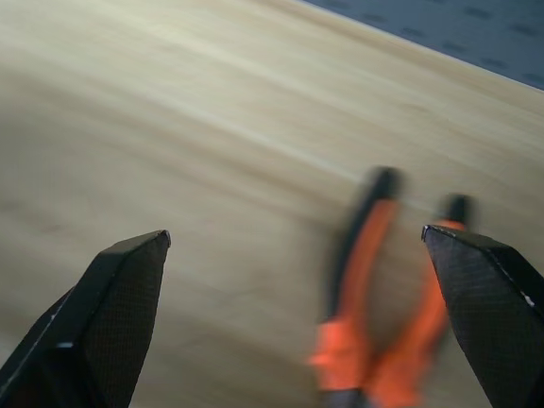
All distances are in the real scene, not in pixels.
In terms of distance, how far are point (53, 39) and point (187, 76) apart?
0.08 m

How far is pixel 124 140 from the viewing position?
0.19m

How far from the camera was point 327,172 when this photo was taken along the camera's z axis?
0.632 feet

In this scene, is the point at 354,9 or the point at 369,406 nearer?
the point at 369,406

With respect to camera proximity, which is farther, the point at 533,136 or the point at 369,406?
the point at 533,136

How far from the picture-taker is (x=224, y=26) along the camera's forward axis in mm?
225

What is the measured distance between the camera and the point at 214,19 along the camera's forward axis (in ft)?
0.74

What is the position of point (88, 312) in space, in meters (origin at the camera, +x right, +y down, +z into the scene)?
(-0.032, 0.019, 0.063)

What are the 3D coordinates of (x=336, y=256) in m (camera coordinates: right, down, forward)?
(0.030, 0.024, 0.171)

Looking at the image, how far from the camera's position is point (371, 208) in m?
0.18

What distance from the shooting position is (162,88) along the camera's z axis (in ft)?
0.67

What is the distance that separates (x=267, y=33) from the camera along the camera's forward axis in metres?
0.23

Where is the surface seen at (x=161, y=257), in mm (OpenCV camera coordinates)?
(-30, 14, 98)

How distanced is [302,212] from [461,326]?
0.340 ft

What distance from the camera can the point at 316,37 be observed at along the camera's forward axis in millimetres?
228

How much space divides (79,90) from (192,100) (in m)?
0.06

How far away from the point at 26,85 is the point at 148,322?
18.3cm

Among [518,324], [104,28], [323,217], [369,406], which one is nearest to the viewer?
[518,324]

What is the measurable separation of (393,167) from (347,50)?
0.265 ft

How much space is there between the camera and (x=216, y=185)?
7.29 inches

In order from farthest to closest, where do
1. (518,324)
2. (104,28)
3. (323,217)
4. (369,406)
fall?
(104,28) > (323,217) > (369,406) > (518,324)

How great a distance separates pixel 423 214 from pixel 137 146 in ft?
0.49

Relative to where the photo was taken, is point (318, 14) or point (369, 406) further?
point (318, 14)
